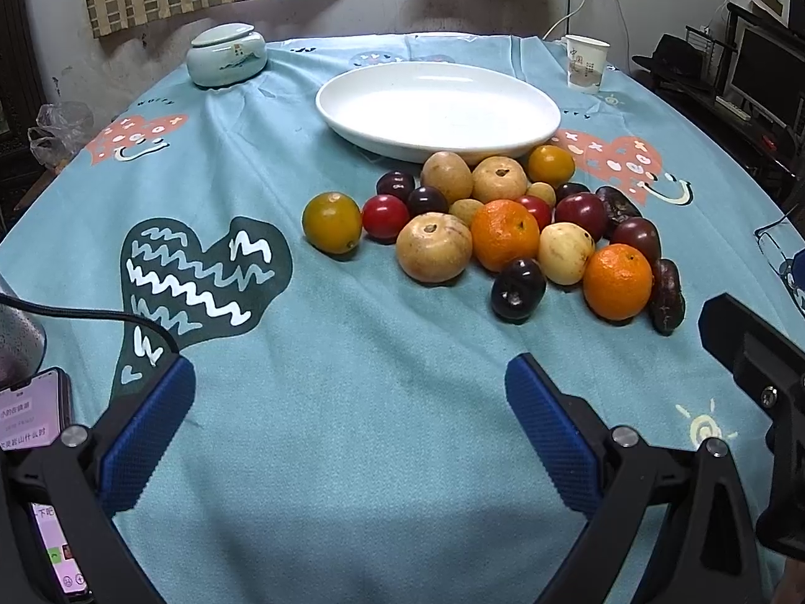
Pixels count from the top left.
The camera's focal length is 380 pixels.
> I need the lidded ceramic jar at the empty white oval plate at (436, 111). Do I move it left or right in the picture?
right
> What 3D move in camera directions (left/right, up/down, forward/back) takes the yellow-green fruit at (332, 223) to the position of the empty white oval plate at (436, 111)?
10.9 cm to the right, 13.7 cm up, 16.5 cm forward
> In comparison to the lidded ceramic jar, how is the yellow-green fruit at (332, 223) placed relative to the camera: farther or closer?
closer
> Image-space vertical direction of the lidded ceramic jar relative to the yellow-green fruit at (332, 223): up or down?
up
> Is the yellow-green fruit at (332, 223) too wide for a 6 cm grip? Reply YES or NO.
NO
